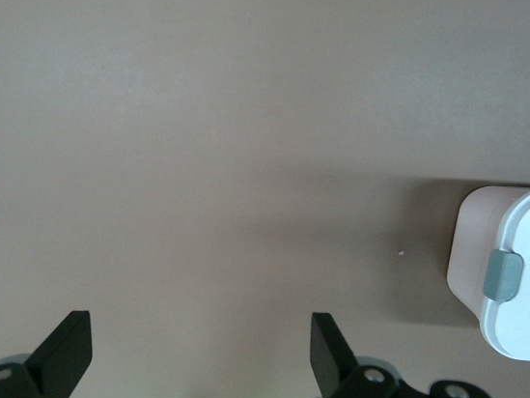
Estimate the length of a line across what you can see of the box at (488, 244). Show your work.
Actual size ≈ 21.9 cm
Endpoints: (488, 187), (488, 341)
Size in pixels = 341 - 187 = 154 px
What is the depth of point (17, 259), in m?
0.647
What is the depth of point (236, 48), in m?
0.575
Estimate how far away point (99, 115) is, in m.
0.598
